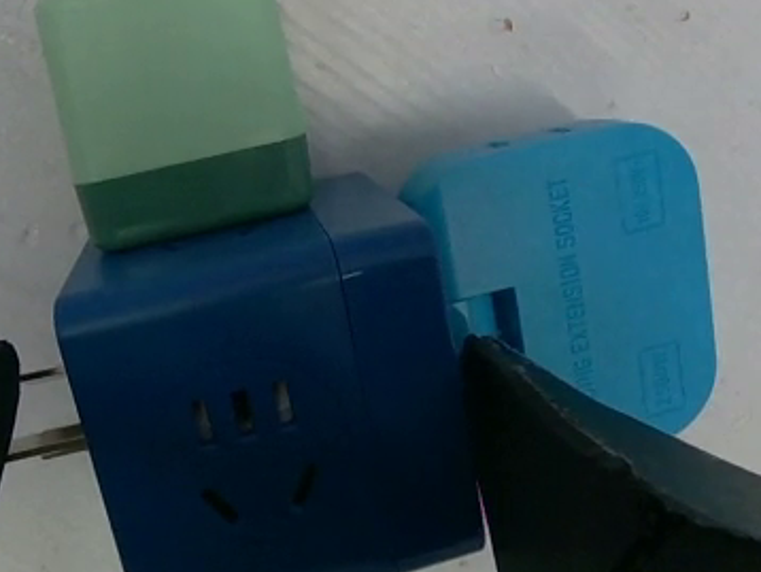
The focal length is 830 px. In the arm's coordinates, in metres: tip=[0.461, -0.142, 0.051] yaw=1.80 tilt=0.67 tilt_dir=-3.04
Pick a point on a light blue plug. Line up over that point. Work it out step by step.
Light blue plug: pixel (581, 264)
Where the gripper would land: (240, 356)
Offset right in the image: about 0.062 m
Offset up in the image: about 0.016 m
Image right, in the arm's axes = (cos(yaw), sin(yaw)) = (cos(1.80), sin(1.80)) = (-0.227, 0.974)
Image up, in the arm's axes = (-sin(yaw), cos(yaw)) = (-0.974, -0.227)
Move = offset right * image right + offset up * image up = 0.062 * (-0.227, 0.974) + 0.016 * (-0.974, -0.227) = (-0.030, 0.057) m
New position = tip + move = (0.461, -0.142) + (-0.030, 0.057) = (0.431, -0.085) m
Distance to move = sqrt((-0.030)^2 + 0.057^2) = 0.064 m
Already lined up (within 0.02 m)? 0.064 >= 0.02, so no
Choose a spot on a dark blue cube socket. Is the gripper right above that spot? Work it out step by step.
Dark blue cube socket: pixel (262, 415)
Where the gripper would land: (240, 356)
Offset right in the image: about 0.002 m
Offset up in the image: about 0.000 m
Image right, in the arm's axes = (cos(yaw), sin(yaw)) = (cos(1.80), sin(1.80)) = (-0.227, 0.974)
Image up, in the arm's axes = (-sin(yaw), cos(yaw)) = (-0.974, -0.227)
Move = offset right * image right + offset up * image up = 0.002 * (-0.227, 0.974) + 0.000 * (-0.974, -0.227) = (0.000, 0.002) m
New position = tip + move = (0.461, -0.142) + (0.000, 0.002) = (0.461, -0.140) m
Distance to move = sqrt(0.000^2 + 0.002^2) = 0.002 m
Lined up (within 0.02 m)? 0.002 < 0.02, so yes
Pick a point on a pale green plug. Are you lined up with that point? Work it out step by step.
Pale green plug: pixel (171, 118)
Where the gripper would land: (240, 356)
Offset right in the image: about -0.012 m
Offset up in the image: about 0.043 m
Image right, in the arm's axes = (cos(yaw), sin(yaw)) = (cos(1.80), sin(1.80)) = (-0.227, 0.974)
Image up, in the arm's axes = (-sin(yaw), cos(yaw)) = (-0.974, -0.227)
Move = offset right * image right + offset up * image up = -0.012 * (-0.227, 0.974) + 0.043 * (-0.974, -0.227) = (-0.039, -0.021) m
New position = tip + move = (0.461, -0.142) + (-0.039, -0.021) = (0.422, -0.163) m
Distance to move = sqrt((-0.039)^2 + (-0.021)^2) = 0.044 m
Lined up (within 0.02 m)? 0.044 >= 0.02, so no
